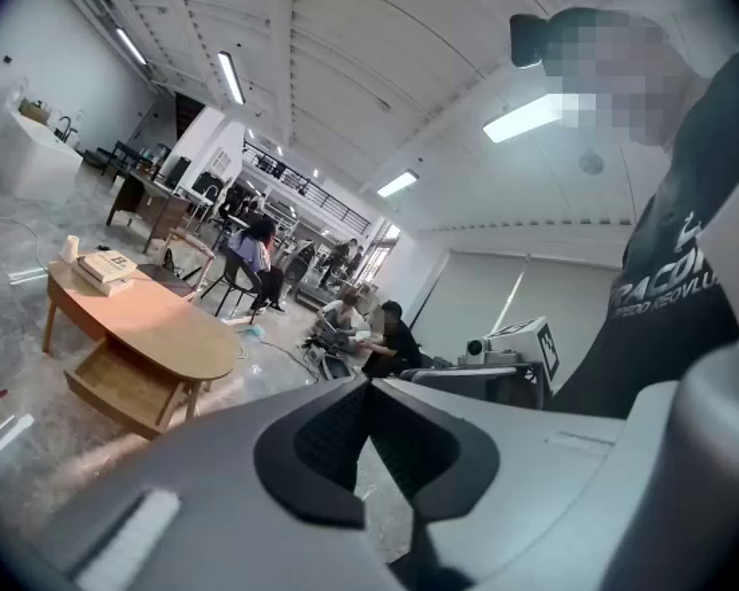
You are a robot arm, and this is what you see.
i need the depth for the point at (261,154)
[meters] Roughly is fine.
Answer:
About 4.57 meters.
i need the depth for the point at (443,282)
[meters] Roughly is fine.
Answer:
About 3.85 meters.
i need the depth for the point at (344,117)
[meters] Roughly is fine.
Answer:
About 2.26 meters.
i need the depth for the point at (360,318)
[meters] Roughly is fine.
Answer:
About 3.09 meters.
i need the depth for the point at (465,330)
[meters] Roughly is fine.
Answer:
About 2.95 meters.
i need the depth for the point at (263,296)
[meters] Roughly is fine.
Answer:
About 2.23 meters.
